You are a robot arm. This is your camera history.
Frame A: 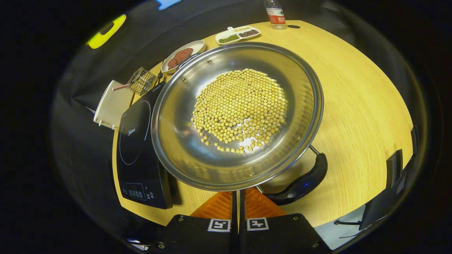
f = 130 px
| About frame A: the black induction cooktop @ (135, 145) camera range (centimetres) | 25.5 |
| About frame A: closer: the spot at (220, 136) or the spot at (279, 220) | spot at (279, 220) |
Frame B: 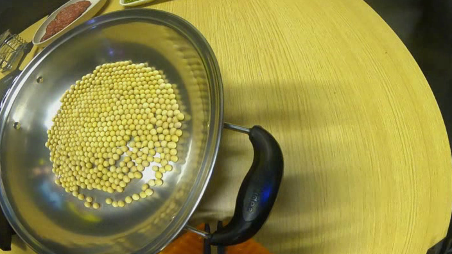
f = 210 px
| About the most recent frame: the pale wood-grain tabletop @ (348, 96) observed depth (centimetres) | 19.0 |
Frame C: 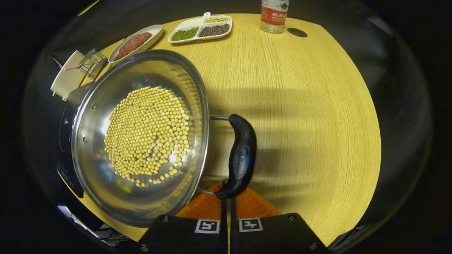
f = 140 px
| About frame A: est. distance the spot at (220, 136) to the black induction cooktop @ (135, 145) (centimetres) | 23.5 |
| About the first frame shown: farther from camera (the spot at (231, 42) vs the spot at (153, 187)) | spot at (231, 42) |
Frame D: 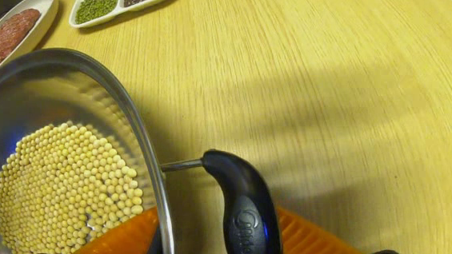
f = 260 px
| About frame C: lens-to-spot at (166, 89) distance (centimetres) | 20.1 |
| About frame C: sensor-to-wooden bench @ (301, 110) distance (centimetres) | 17.6 |
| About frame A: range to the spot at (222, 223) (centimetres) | 5.9 |
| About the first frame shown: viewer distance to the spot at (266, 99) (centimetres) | 18.6 |
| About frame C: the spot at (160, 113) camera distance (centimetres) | 19.3 |
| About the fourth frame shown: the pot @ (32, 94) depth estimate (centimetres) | 18.6 |
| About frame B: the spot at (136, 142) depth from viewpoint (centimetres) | 17.7 |
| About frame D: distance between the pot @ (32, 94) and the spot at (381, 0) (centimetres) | 36.2 |
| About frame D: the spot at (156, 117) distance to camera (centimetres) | 19.0 |
